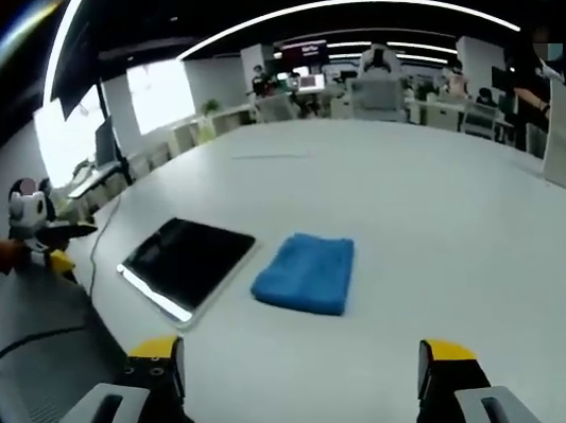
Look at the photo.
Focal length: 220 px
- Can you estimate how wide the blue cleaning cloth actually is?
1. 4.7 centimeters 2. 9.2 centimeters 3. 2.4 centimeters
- 2
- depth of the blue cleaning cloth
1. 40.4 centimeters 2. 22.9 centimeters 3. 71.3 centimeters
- 2
